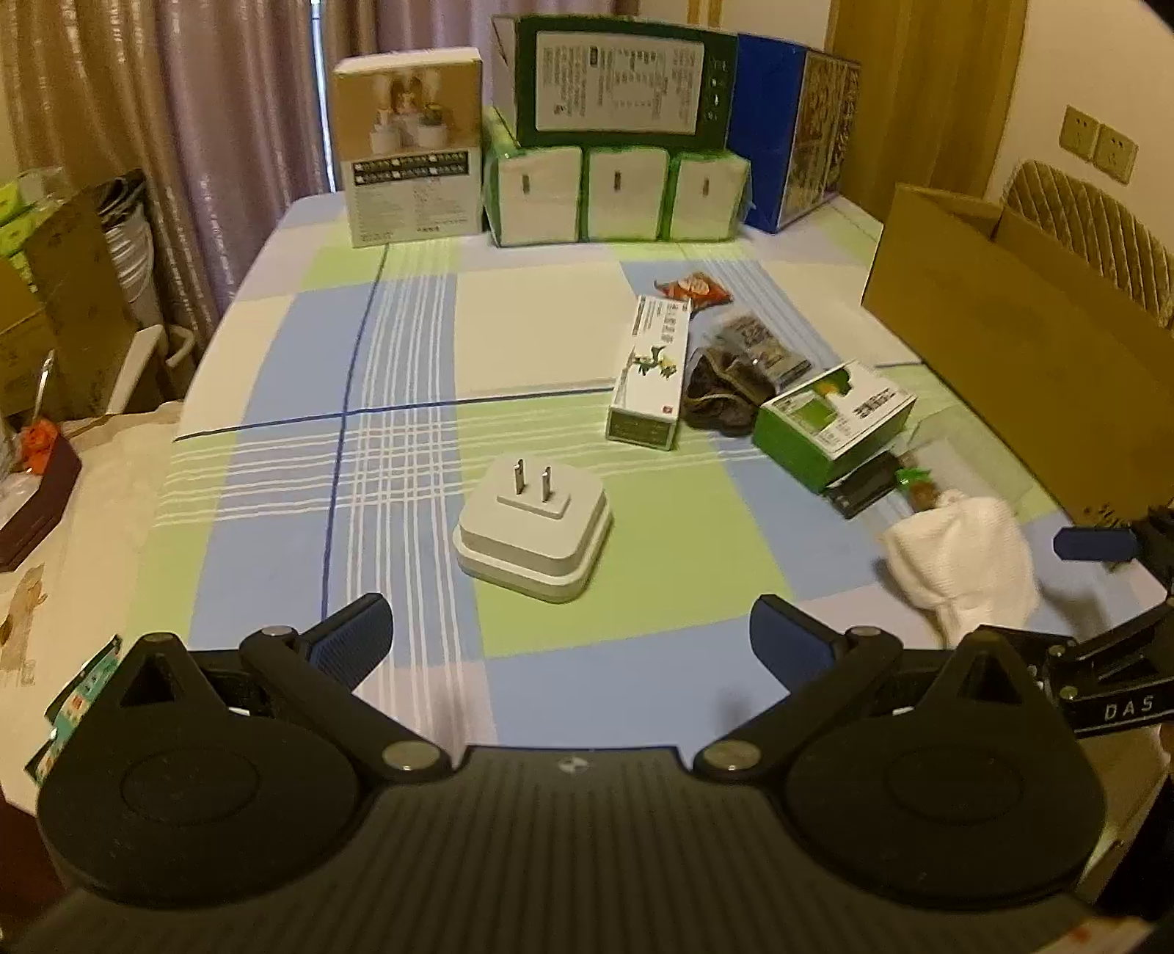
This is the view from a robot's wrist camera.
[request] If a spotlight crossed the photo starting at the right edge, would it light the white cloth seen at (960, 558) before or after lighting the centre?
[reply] before
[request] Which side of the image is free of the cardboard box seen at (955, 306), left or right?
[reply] left
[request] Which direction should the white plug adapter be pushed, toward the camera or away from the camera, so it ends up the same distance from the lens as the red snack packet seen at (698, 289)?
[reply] away from the camera
